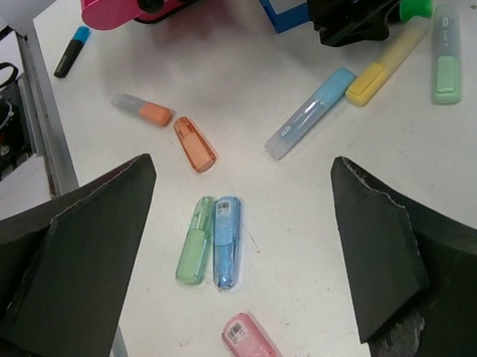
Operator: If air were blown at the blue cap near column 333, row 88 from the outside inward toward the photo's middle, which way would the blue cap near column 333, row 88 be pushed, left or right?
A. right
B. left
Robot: B
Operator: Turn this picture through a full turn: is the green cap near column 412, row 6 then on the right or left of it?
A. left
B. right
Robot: B
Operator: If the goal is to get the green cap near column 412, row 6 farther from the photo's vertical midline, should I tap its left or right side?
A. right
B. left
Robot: B
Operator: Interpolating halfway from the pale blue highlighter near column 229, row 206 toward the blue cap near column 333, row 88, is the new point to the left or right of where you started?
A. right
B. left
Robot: A
